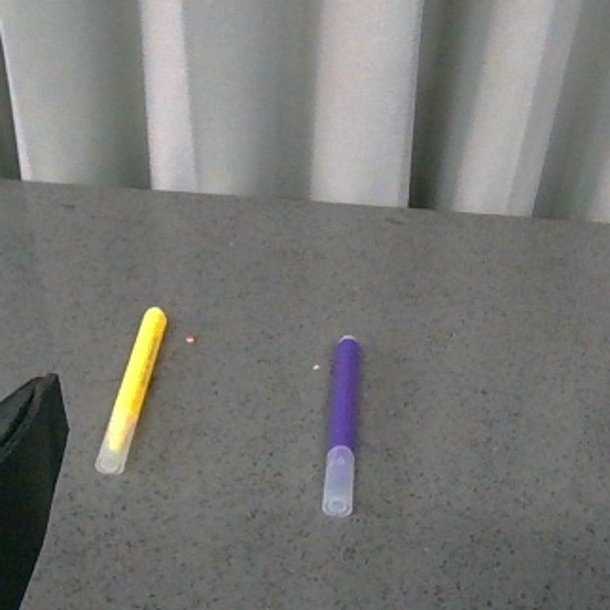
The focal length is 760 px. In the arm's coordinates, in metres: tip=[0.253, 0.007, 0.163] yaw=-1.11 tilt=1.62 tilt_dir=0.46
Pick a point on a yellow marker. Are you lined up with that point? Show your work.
Yellow marker: at (133, 389)
Where the gripper would land if lowered straight down: below the image
Offset right in the image ~ -0.093 m
Offset up in the image ~ 0.277 m
Image right, in the arm's axes = (cos(yaw), sin(yaw)) = (cos(-1.11), sin(-1.11)) = (0.445, -0.896)
Image up, in the arm's axes = (-sin(yaw), cos(yaw)) = (0.896, 0.445)
Move = offset right * image right + offset up * image up = -0.093 * (0.445, -0.896) + 0.277 * (0.896, 0.445) = (0.207, 0.207) m
Goal = tip + move = (0.253, 0.007) + (0.207, 0.207) = (0.460, 0.214) m
Distance to move = sqrt(0.207**2 + 0.207**2) = 0.293 m
Lined up (within 0.02 m)? 0.293 >= 0.02, so no
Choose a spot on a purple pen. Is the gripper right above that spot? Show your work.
Purple pen: at (341, 425)
Where the gripper would land if lowered straight down: below the image
Offset right in the image ~ 0.028 m
Offset up in the image ~ 0.257 m
Image right, in the arm's axes = (cos(yaw), sin(yaw)) = (cos(-1.11), sin(-1.11)) = (0.445, -0.896)
Image up, in the arm's axes = (-sin(yaw), cos(yaw)) = (0.896, 0.445)
Move = offset right * image right + offset up * image up = 0.028 * (0.445, -0.896) + 0.257 * (0.896, 0.445) = (0.243, 0.089) m
Goal = tip + move = (0.253, 0.007) + (0.243, 0.089) = (0.496, 0.096) m
Distance to move = sqrt(0.243**2 + 0.089**2) = 0.259 m
Lined up (within 0.02 m)? 0.259 >= 0.02, so no
